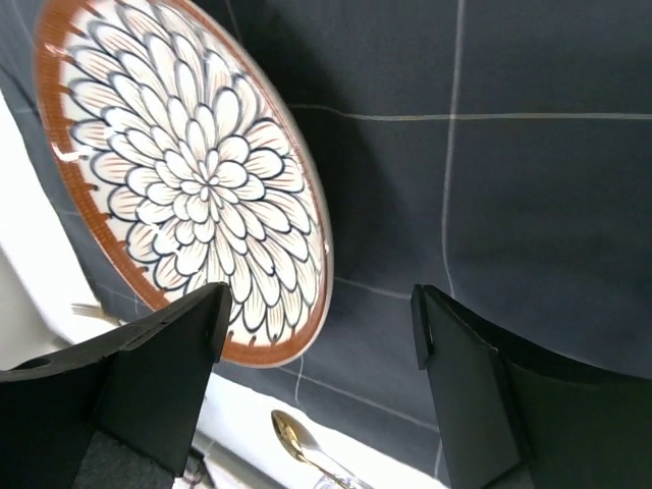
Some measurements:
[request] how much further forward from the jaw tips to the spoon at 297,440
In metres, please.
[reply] around 0.008 m
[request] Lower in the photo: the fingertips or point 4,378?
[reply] point 4,378
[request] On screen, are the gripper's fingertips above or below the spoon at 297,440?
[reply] above
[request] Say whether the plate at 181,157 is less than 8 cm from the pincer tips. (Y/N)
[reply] N
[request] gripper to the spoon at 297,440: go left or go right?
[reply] left
